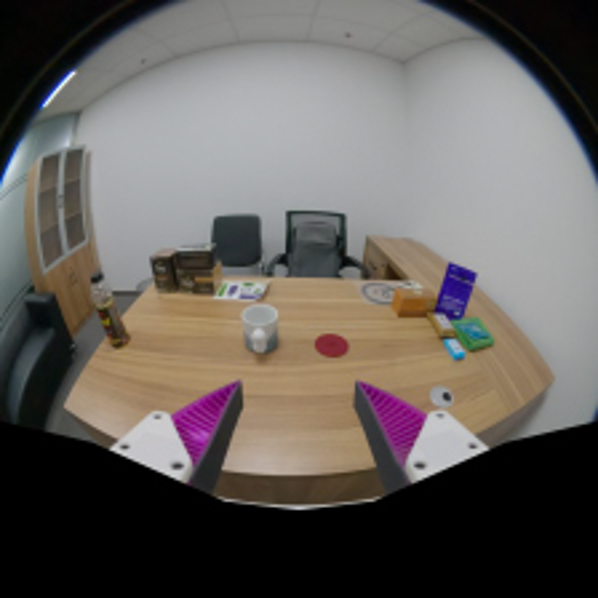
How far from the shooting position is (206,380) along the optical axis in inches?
18.88

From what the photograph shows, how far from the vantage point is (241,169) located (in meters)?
1.640

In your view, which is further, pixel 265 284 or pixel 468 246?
pixel 468 246

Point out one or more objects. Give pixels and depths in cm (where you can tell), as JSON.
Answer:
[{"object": "cabinet", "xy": [65, 220]}, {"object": "dark bottle", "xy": [113, 319], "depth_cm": 48.7}, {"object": "round red coaster", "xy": [335, 345], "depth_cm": 60.9}, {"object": "purple box", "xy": [455, 284], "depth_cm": 70.5}, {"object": "clear glass cup", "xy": [262, 329]}, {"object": "long wooden table", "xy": [188, 375], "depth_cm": 48.5}]

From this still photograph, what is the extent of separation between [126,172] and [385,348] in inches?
97.31

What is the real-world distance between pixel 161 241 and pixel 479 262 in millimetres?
2491

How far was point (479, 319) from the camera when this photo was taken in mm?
680

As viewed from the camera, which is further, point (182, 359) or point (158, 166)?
point (158, 166)

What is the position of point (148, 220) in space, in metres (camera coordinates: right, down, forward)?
(-1.428, -0.726, 1.752)

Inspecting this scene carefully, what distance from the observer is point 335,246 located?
1522mm

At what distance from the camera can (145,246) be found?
6.149 feet

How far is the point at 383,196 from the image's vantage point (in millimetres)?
1809

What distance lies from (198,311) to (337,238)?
1118mm

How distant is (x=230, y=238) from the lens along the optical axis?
167.0 centimetres

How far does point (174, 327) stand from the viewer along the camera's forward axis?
0.631 m

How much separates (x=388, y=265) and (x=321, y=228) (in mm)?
493

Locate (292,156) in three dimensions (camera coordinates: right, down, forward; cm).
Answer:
(-6.5, -113.0, 161.7)

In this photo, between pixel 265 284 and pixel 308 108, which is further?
pixel 308 108
